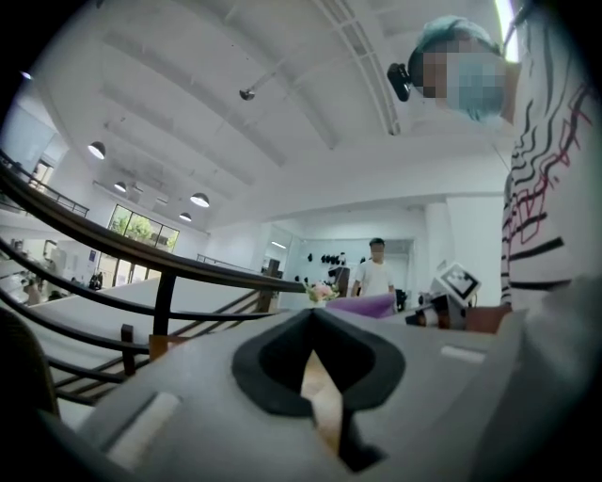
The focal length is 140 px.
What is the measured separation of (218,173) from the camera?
4011mm

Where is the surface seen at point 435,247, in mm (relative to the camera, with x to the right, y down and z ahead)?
(3225, 158, 2849)

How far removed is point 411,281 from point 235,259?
539.3 centimetres

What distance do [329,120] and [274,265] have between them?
3423mm

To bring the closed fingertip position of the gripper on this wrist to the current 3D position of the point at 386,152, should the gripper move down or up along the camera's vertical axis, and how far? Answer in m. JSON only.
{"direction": "up", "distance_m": 1.704}

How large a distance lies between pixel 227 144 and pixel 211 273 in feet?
13.80

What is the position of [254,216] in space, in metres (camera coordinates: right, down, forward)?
(-1.384, -0.658, 3.600)

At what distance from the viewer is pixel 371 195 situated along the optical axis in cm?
202.7

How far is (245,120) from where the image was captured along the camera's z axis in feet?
8.75

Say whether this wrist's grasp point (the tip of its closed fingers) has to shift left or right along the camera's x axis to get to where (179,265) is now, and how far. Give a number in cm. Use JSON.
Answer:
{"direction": "left", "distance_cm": 55.4}

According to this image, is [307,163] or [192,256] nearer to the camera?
[307,163]

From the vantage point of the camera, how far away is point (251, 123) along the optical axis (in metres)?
2.74

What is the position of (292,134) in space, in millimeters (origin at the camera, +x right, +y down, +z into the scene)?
(-359, -2624, 2995)

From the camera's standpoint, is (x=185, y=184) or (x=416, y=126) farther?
(x=185, y=184)

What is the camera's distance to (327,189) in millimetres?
2547

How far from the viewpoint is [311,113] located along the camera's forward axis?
7.804 ft

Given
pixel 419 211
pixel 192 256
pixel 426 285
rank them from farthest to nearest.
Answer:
pixel 192 256
pixel 419 211
pixel 426 285

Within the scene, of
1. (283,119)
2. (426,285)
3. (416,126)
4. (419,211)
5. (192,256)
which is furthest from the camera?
(192,256)

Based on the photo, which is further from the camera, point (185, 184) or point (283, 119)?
point (185, 184)

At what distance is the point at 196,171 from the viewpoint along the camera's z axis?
3.79m

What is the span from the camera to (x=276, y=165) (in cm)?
384.8

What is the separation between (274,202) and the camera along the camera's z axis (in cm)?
332.6

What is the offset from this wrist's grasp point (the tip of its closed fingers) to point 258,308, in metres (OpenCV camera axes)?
(-0.896, 1.185, 2.271)

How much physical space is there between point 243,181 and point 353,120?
3.65 meters

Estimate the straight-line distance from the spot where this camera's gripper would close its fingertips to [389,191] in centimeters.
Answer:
232.2

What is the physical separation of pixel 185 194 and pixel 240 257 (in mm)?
3613

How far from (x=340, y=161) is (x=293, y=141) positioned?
1467 mm
